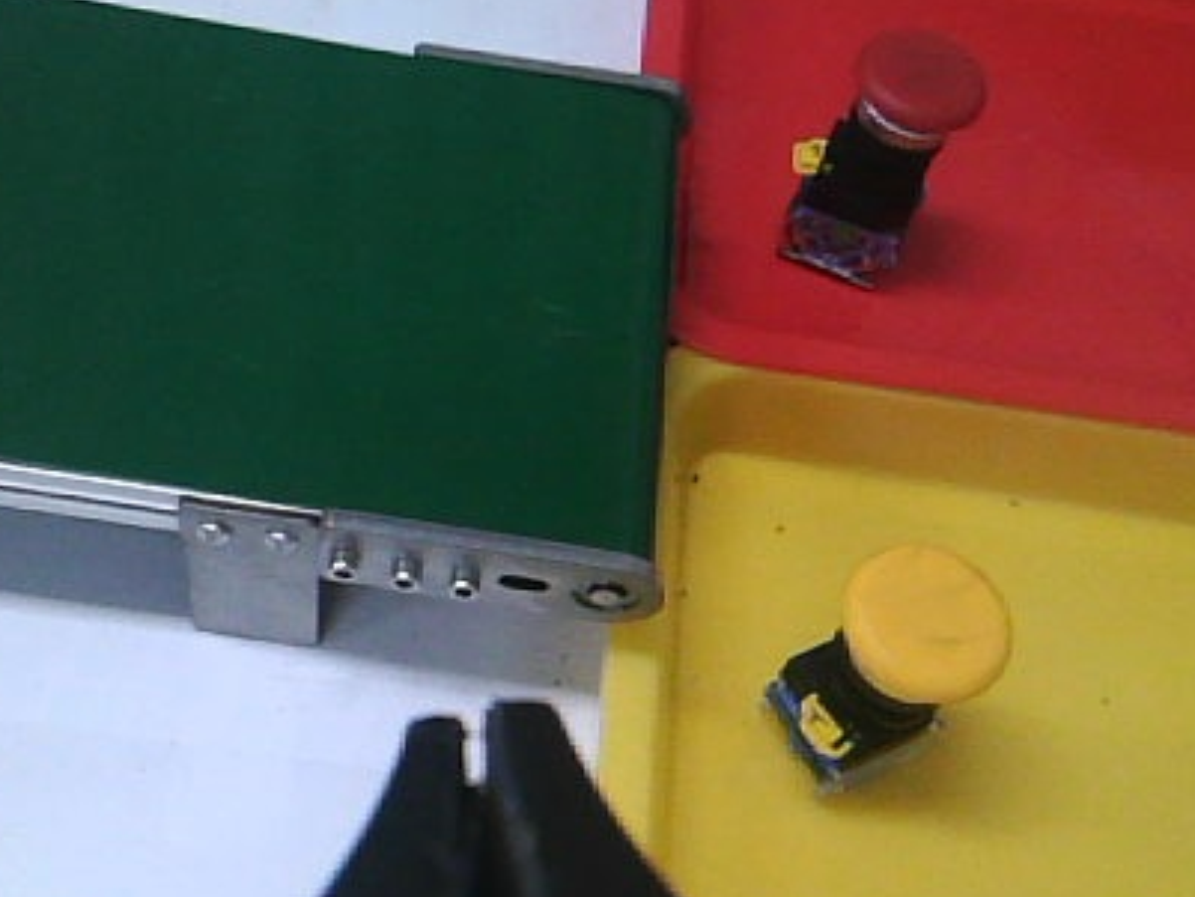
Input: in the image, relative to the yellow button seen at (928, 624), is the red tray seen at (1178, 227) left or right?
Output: Right.
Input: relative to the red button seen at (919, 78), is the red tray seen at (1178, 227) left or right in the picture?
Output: Right.
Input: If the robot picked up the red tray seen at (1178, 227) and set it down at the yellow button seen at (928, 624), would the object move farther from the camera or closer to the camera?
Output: Closer.
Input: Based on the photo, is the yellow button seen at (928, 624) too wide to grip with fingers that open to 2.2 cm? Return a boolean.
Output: True
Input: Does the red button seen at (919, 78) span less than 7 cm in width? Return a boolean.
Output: True
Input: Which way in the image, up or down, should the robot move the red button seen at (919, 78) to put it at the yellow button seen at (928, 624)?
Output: Down.
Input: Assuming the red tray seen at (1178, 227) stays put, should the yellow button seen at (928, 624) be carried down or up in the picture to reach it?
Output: Up.
